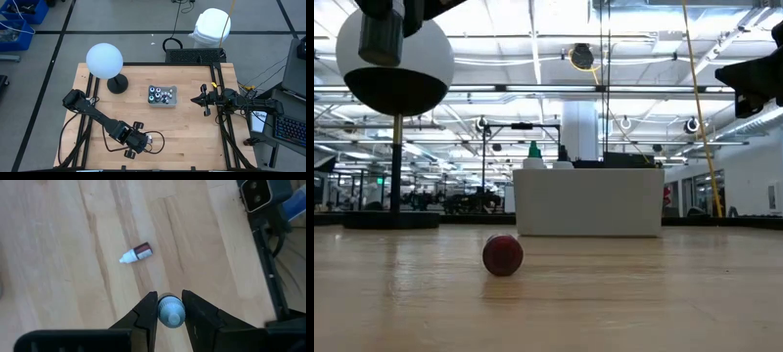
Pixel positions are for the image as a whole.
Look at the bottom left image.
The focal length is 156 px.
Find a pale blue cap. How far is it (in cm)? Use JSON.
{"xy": [170, 312], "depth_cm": 8.3}
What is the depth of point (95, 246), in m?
0.231
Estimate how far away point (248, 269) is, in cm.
22.1
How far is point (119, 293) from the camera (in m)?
0.228
